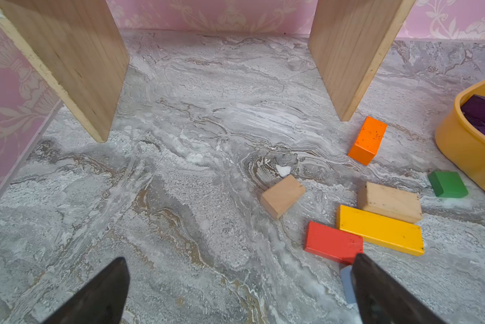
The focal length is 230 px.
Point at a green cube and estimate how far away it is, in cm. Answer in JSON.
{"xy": [447, 183], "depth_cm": 29.2}
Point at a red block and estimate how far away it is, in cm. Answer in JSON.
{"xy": [330, 243], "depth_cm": 25.4}
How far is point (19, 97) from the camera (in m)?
0.385
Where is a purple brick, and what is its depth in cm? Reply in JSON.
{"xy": [478, 107], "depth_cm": 31.7}
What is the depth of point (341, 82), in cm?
35.8
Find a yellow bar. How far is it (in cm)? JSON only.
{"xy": [397, 235], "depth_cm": 25.8}
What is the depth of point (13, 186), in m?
0.309
